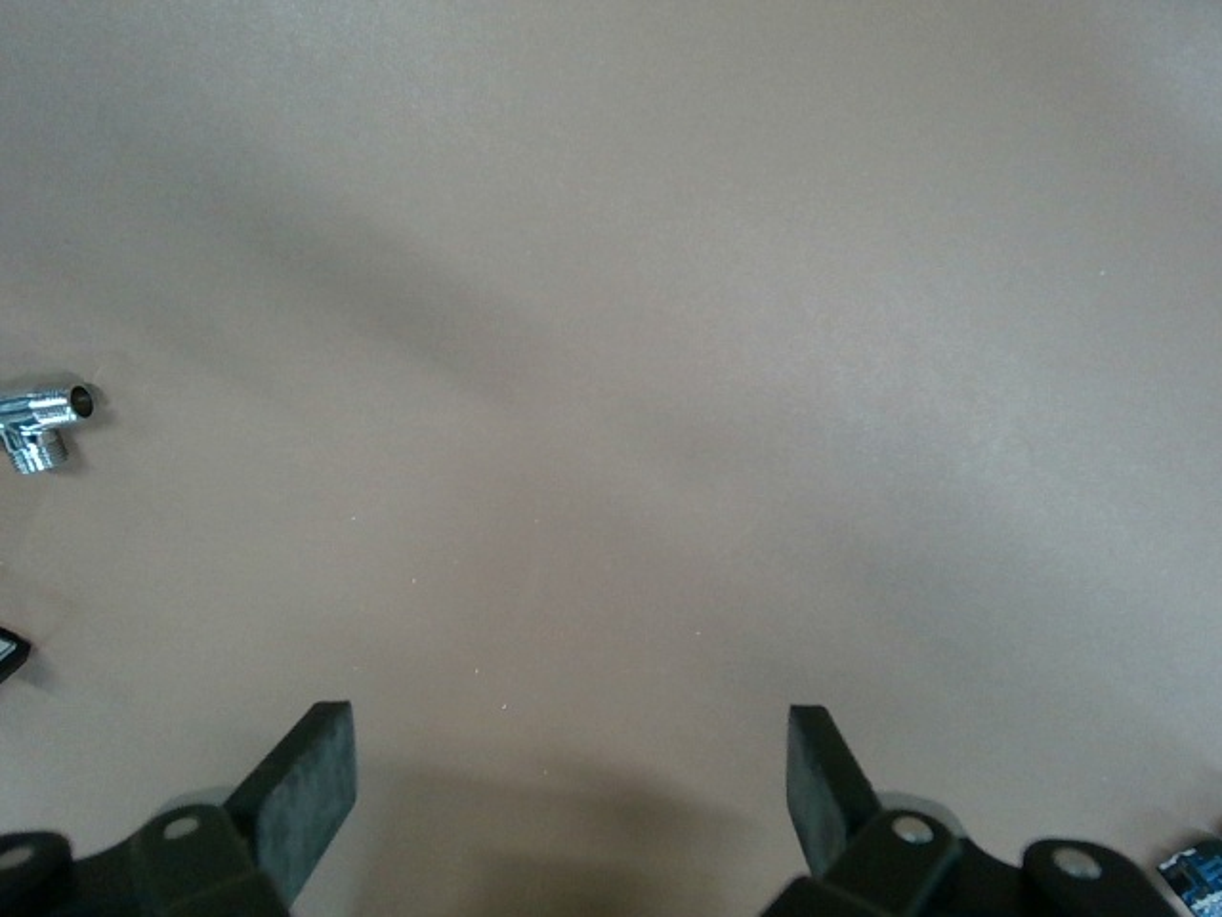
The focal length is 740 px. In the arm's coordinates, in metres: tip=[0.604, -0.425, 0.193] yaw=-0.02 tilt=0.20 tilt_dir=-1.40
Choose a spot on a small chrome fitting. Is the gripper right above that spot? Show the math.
Small chrome fitting: pixel (31, 419)
Going straight down, the gripper lands at: (577, 480)
Offset right in the image ≈ -0.236 m
Offset up in the image ≈ 0.041 m
Image right, in the arm's axes = (cos(yaw), sin(yaw)) = (cos(-0.02), sin(-0.02)) = (1.000, -0.020)
Image up, in the arm's axes = (-sin(yaw), cos(yaw)) = (0.020, 1.000)
Move = offset right × image right + offset up × image up = -0.236 × (1.000, -0.020) + 0.041 × (0.020, 1.000) = (-0.235, 0.046) m
Target = tip + move = (0.604, -0.425) + (-0.235, 0.046) = (0.369, -0.379) m
Length of the move = √((-0.235)² + 0.046²) = 0.239 m
Lined up (within 0.02 m)? 0.239 ≥ 0.02, so no
